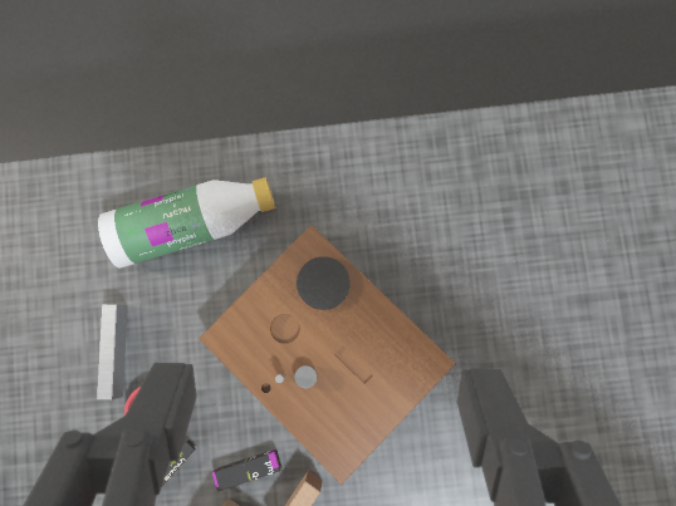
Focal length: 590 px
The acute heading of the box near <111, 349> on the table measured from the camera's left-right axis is 90°.
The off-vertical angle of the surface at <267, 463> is 89°.
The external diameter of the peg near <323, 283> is 0.05 m.
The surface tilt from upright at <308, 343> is 90°.
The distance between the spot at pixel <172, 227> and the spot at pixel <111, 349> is 0.12 m.
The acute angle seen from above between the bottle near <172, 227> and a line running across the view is 17°.
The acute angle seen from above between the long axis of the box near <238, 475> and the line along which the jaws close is 19°.
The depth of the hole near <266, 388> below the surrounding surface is 0.01 m.
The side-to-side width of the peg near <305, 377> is 0.02 m.
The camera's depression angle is 82°.
